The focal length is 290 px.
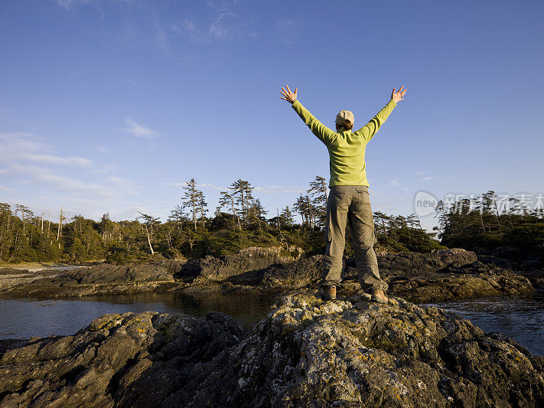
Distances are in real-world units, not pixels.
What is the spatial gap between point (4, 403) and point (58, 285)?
110ft

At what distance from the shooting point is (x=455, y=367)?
3.33m

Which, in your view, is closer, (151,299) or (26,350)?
(26,350)

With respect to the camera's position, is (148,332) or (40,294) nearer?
(148,332)

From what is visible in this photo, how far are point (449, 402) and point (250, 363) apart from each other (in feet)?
7.19

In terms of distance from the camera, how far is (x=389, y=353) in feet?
11.1

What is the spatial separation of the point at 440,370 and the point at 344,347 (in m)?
1.09

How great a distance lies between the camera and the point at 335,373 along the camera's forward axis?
9.63 feet

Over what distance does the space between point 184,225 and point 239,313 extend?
4743 cm

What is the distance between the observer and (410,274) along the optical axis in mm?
25999

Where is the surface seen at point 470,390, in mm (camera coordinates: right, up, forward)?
(2067, -1946, 3009)

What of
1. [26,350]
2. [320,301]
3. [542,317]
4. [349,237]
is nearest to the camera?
[320,301]

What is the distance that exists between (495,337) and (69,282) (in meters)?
38.7

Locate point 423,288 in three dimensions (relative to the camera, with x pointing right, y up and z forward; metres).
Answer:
(10.45, -5.86, 19.98)

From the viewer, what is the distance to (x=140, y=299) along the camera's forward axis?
967 inches

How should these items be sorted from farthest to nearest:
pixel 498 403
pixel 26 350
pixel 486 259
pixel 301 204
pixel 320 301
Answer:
1. pixel 301 204
2. pixel 486 259
3. pixel 26 350
4. pixel 320 301
5. pixel 498 403

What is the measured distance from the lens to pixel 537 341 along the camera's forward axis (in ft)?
30.0

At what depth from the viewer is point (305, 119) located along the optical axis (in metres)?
4.90

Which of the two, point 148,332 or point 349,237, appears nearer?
point 148,332

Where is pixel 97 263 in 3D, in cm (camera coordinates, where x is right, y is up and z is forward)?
(-3326, -1142, 5681)

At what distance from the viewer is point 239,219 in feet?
182

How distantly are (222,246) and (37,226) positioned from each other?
67.0 meters

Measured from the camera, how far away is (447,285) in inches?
781
